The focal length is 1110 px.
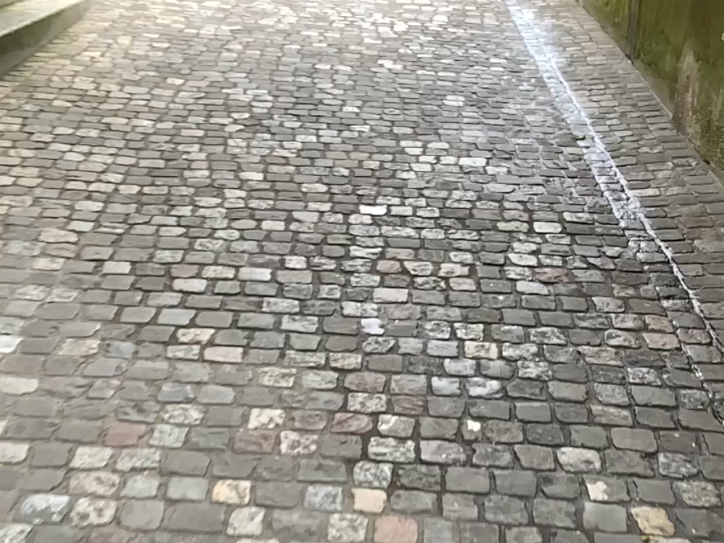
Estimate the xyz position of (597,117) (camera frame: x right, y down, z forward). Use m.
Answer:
(1.05, -0.69, 5.01)

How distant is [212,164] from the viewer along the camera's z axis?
424 cm

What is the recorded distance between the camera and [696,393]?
2.76 metres

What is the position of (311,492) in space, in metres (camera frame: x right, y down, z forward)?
(-0.11, 0.46, 2.29)

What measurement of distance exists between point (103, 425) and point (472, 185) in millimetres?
2038

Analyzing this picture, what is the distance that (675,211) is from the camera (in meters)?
3.95

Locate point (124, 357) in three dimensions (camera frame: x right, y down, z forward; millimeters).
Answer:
(-602, 217, 2812)

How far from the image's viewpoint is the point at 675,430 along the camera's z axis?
259 cm

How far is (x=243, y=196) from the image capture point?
3943mm

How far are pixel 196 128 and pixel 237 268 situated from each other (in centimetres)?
146

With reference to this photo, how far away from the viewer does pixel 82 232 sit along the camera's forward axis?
3552mm

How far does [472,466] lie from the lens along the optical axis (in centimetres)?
242

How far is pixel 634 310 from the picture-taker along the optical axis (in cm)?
321

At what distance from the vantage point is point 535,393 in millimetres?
2735
